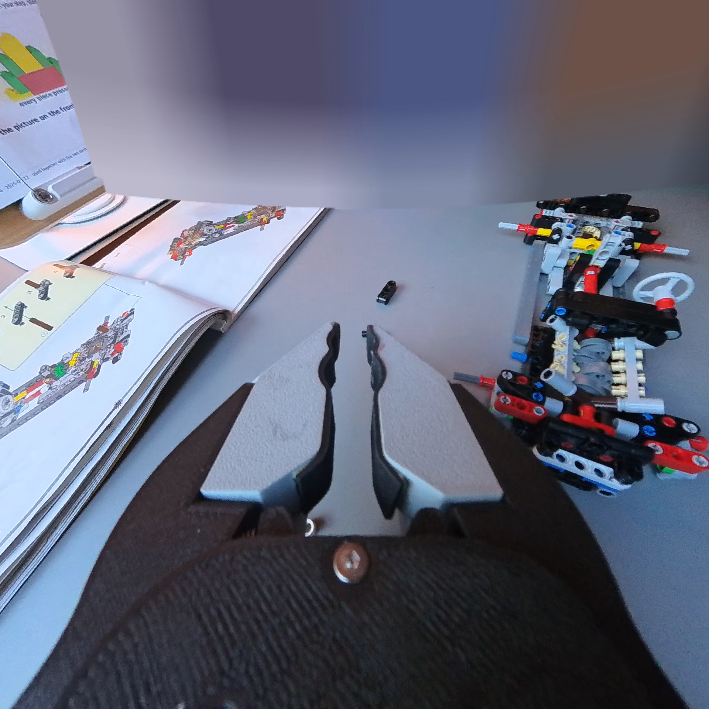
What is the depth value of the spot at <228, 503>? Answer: Approx. 6.3 cm.
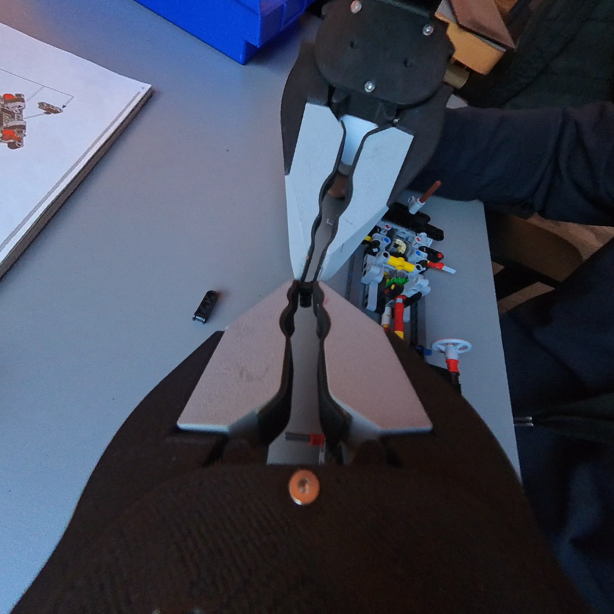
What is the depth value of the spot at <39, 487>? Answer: Approx. 12.1 cm.
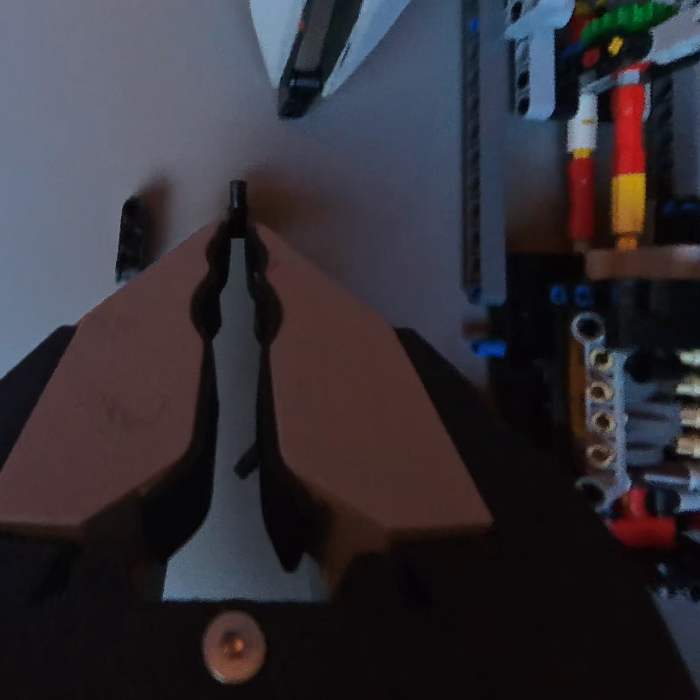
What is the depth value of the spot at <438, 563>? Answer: Approx. 6.8 cm.
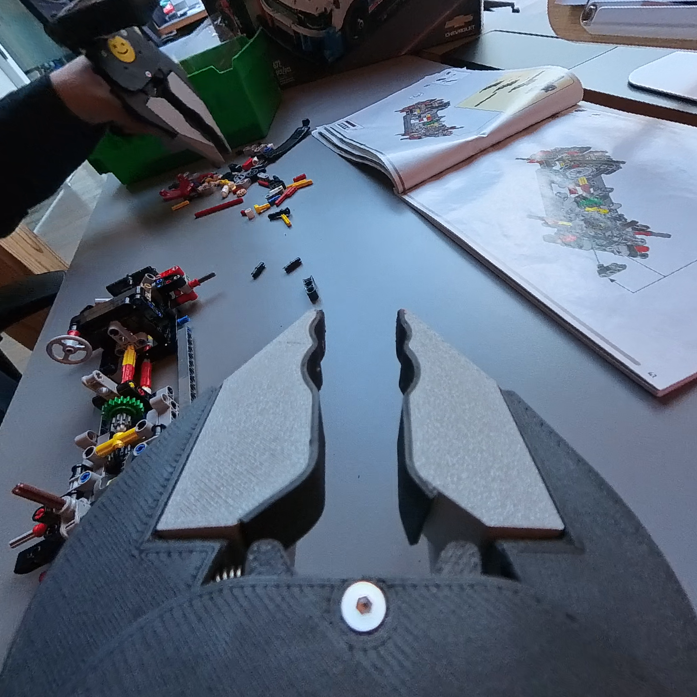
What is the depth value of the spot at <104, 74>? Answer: Approx. 41.1 cm.
